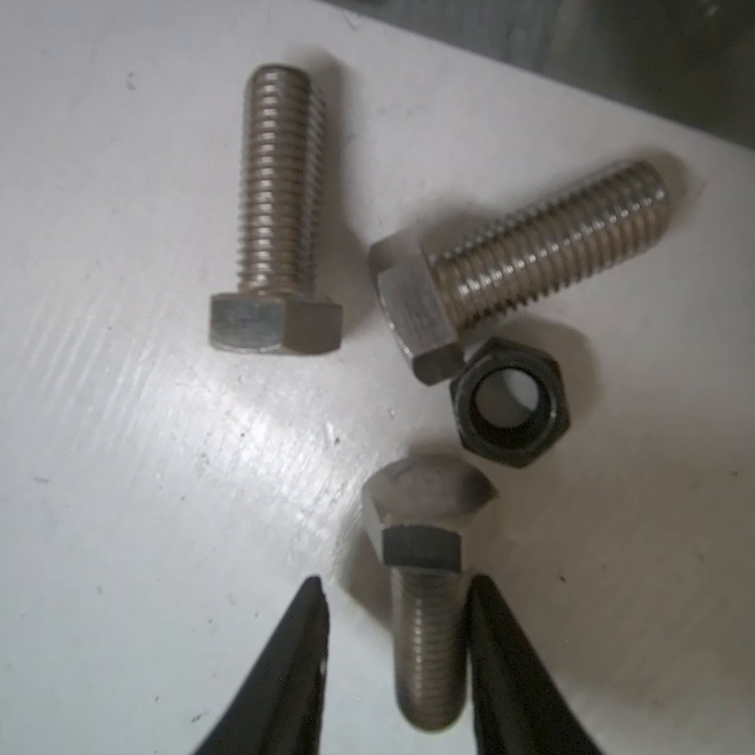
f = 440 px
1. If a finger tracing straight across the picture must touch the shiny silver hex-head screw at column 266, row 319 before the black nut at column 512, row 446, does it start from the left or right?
left
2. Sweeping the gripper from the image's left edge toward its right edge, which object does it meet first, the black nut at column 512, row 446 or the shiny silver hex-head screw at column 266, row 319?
the shiny silver hex-head screw
